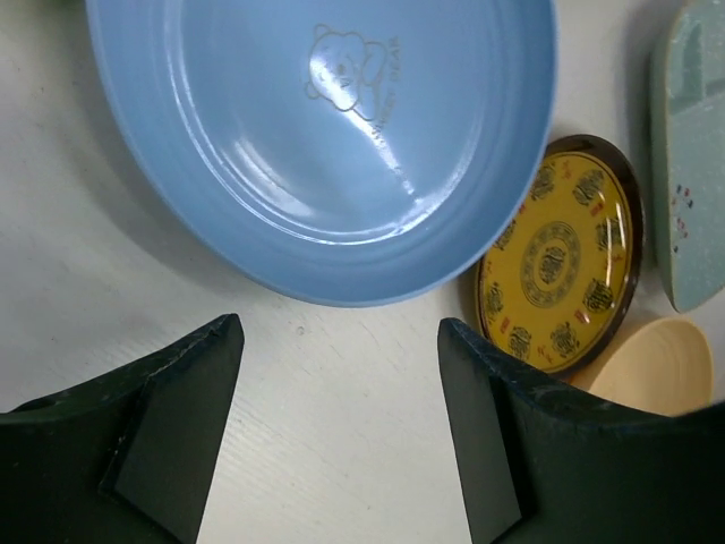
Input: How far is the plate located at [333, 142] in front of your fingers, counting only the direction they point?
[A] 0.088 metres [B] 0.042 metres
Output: [A]
